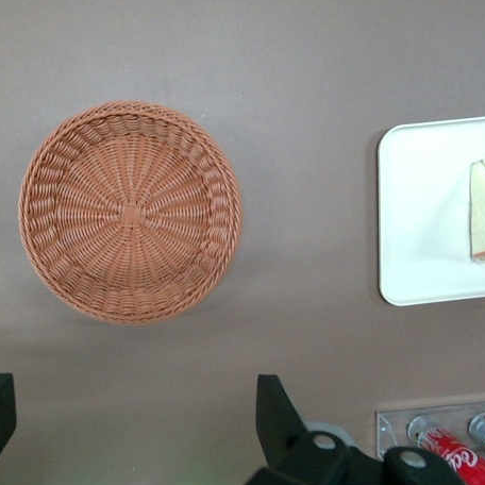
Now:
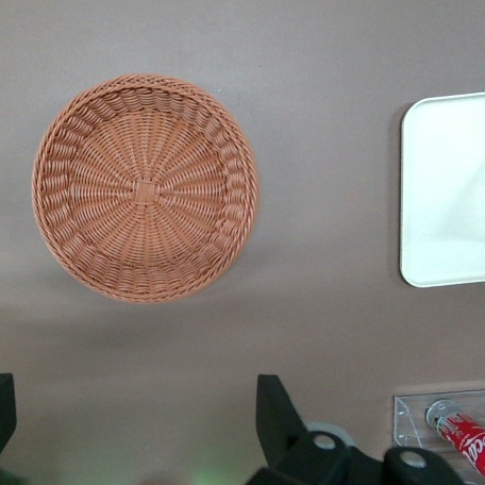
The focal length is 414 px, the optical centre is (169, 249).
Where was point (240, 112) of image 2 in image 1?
[224, 137]
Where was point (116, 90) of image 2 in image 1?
[102, 117]
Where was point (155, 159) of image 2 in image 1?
[141, 182]
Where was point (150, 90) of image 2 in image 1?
[136, 117]
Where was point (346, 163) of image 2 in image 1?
[326, 186]
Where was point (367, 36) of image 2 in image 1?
[344, 66]
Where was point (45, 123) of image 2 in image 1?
[32, 148]
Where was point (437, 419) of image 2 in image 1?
[418, 435]
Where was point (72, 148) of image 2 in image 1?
[59, 172]
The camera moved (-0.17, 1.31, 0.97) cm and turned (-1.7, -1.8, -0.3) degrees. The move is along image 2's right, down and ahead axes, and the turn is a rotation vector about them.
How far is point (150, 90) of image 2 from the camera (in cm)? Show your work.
Same point in image 1: (136, 117)
Lens distortion: small
Corrected for the turn = (136, 117) rotated by (1.7, 1.8, 0.3) degrees = (150, 103)
Shift in y = 103 - 90 = 13 px
Pixels from centre = 103 - 249 = -146 px
Depth = (focal length · move down - pixels from centre · move ahead) / shift = (414 · 1.31 - (-146) · 0.97) / 13 = (542.34 - (-141.62)) / 13 = 683.96 / 13 = 52.6 cm
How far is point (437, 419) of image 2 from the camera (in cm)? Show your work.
Same point in image 1: (418, 435)
Lens distortion: small
Corrected for the turn = (418, 435) rotated by (1.7, 1.8, 0.3) degrees = (432, 425)
Shift in y = 425 - 419 = 6 px, too small to triangulate
Depth ≈ 63.0 cm
